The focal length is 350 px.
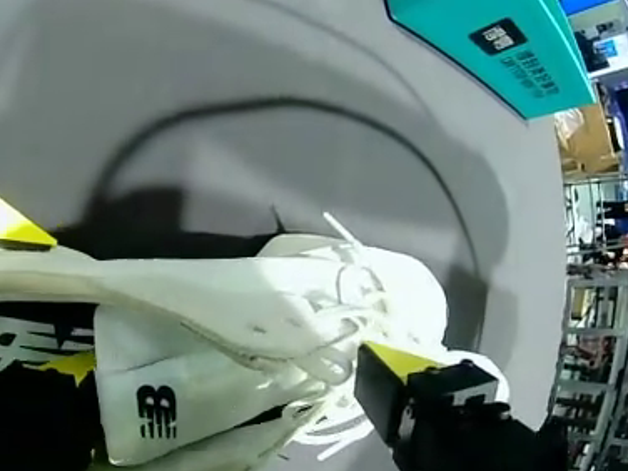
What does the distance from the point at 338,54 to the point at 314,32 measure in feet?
0.081

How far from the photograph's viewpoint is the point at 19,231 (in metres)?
0.097

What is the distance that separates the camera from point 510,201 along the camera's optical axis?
42.3 centimetres

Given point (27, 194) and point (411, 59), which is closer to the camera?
point (27, 194)

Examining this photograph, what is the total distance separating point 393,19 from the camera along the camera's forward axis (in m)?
0.296

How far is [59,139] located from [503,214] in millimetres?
457

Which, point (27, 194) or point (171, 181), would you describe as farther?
point (171, 181)

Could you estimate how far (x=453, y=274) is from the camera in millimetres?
324

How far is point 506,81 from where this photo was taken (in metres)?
0.387

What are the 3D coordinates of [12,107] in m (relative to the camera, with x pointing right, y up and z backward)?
(-0.146, 0.064, -0.119)

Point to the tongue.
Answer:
(159,405)

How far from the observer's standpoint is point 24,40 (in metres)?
0.120

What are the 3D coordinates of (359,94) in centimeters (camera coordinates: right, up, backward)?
(3.9, 10.7, -25.8)

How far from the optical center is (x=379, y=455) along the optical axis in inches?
10.44

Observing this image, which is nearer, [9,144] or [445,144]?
[9,144]

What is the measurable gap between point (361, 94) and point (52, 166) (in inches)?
8.65

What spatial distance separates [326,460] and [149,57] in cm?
29.7

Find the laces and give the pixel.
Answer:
[343, 313]

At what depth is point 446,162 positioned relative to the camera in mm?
325
